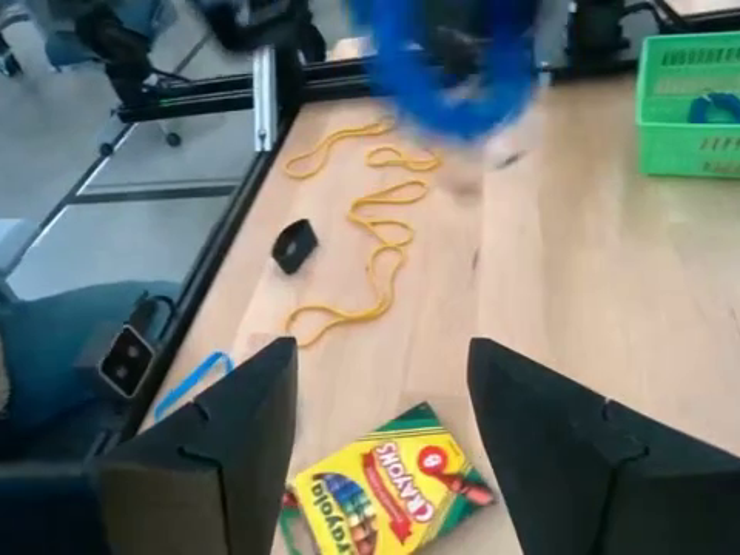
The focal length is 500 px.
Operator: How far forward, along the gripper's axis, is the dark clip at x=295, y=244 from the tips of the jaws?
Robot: About 32.8 cm along the axis.
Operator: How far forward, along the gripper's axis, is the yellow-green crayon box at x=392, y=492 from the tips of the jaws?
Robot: About 12.8 cm along the axis.
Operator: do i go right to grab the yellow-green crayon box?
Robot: yes
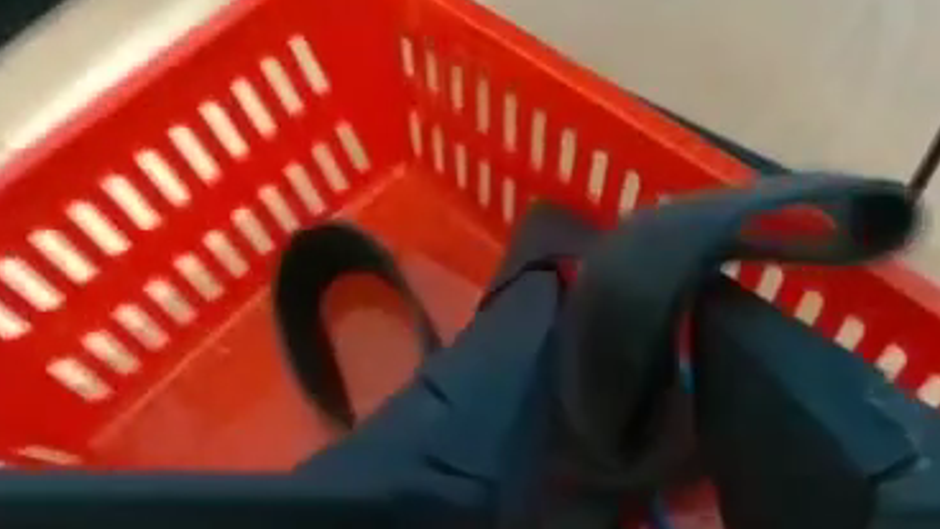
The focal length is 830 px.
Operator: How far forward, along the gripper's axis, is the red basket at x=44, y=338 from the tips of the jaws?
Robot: About 3.1 cm along the axis.
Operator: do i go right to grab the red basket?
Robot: no
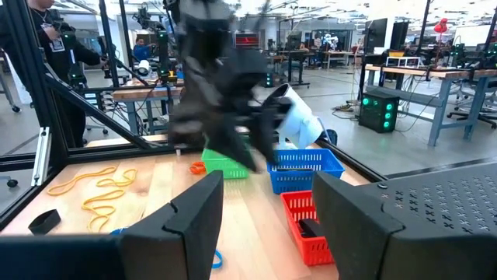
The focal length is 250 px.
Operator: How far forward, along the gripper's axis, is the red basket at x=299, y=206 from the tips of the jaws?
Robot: About 26.0 cm along the axis.
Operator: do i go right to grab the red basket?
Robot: yes
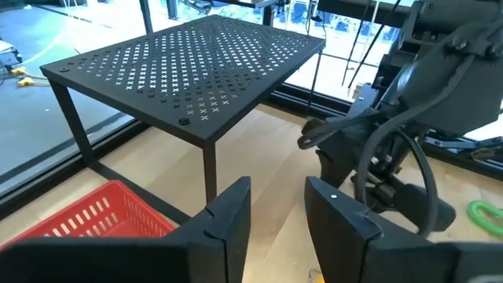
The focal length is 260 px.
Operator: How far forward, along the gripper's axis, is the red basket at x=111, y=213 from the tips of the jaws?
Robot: About 14.8 cm along the axis.
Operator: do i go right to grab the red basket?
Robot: no
